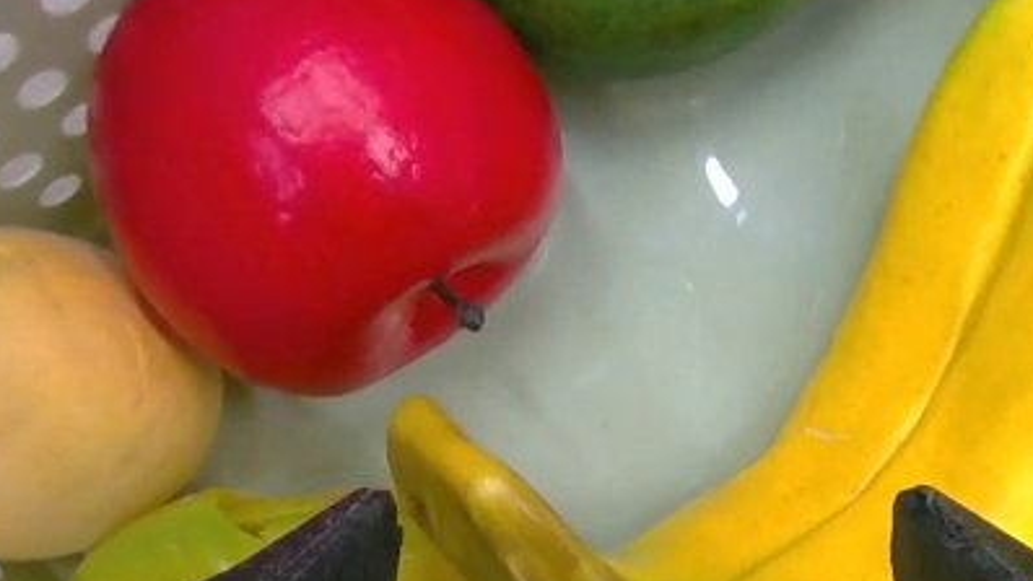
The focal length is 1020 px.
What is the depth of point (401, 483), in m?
0.153
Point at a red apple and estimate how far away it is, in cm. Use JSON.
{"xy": [325, 128], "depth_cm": 15.7}
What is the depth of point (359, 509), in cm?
13.3
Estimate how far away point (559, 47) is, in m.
0.202
